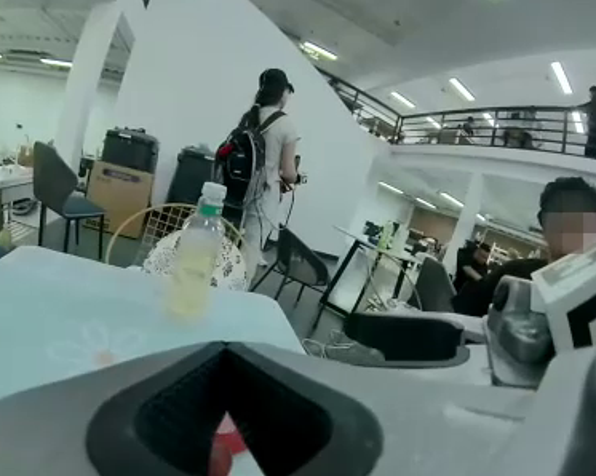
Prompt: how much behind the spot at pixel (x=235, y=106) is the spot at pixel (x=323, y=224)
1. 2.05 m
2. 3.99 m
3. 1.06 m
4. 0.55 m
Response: 3.

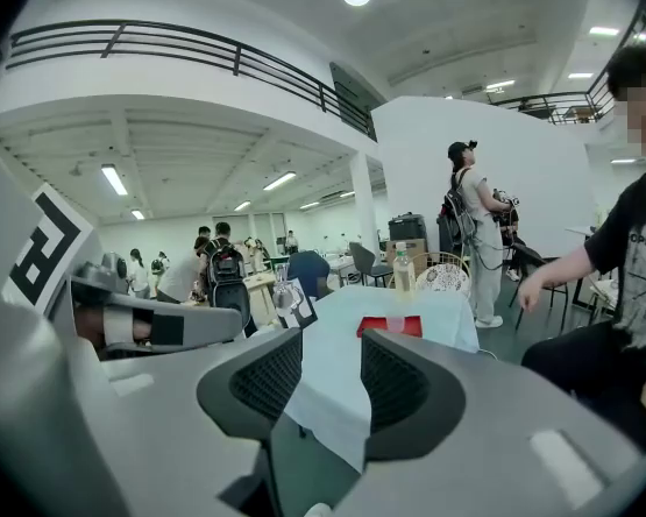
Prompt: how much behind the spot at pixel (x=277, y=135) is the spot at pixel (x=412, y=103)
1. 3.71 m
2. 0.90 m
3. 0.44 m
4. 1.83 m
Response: 3.

